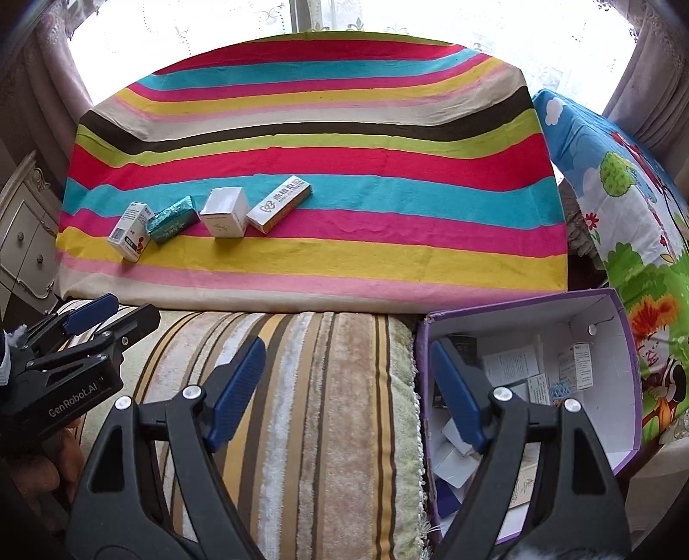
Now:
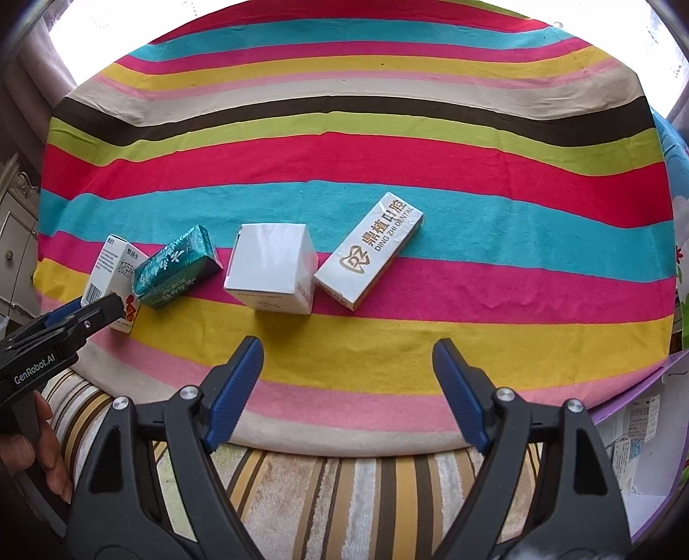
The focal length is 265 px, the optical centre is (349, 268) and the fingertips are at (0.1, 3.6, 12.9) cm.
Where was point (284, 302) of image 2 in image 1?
[227, 223]
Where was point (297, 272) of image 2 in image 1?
[234, 208]
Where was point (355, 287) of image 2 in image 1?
[265, 219]
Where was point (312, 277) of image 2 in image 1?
[245, 216]
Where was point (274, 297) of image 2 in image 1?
[223, 218]
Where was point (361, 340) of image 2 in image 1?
[267, 247]
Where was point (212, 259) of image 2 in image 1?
[195, 212]
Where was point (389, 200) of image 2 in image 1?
[292, 179]
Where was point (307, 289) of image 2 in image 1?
[242, 222]
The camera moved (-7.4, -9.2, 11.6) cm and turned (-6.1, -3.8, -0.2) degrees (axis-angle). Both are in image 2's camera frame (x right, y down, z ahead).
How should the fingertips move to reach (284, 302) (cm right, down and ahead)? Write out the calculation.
In image 1: (227, 223)
Lens distortion: too large to triangulate
Depth ≈ 13.7 cm
Right of the camera = (x - centre x) × depth / focal length = (284 - 349) × 13.7 / 265 = -3.4 cm
Down from the camera = (y - centre y) × depth / focal length = (302 - 268) × 13.7 / 265 = 1.8 cm
From the fingertips = (right, down, depth) - fingertips = (-3.4, 1.8, 13.7) - (0.1, 3.6, 12.9) = (-3.5, -1.8, 0.8) cm
Between the fingers? maybe
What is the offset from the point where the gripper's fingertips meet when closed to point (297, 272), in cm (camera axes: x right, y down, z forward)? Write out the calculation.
In image 1: (234, 208)
Lens distortion: too large to triangulate
Depth ≈ 12.8 cm
Right of the camera = (x - centre x) × depth / focal length = (297 - 349) × 12.8 / 265 = -2.5 cm
Down from the camera = (y - centre y) × depth / focal length = (272 - 268) × 12.8 / 265 = 0.2 cm
From the fingertips = (right, down, depth) - fingertips = (-2.5, 0.2, 12.8) - (0.1, 3.6, 12.9) = (-2.6, -3.4, -0.1) cm
Between the fingers? no
